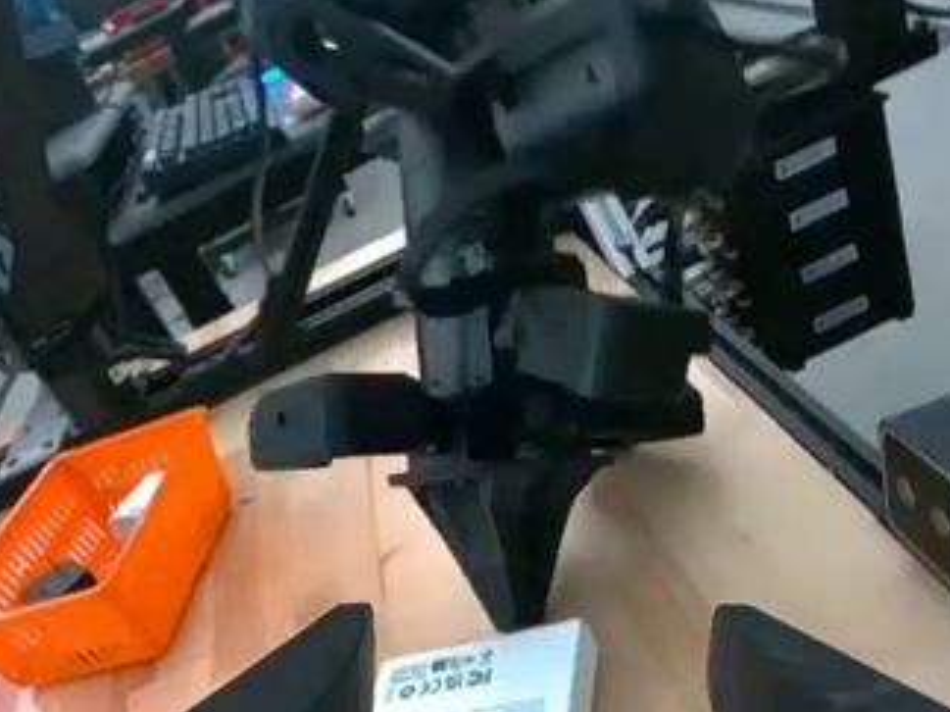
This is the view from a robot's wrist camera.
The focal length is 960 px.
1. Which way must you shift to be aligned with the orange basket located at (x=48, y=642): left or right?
left
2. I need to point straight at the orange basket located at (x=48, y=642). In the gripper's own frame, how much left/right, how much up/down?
left: 205 mm, then down: 170 mm
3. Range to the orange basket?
447 mm
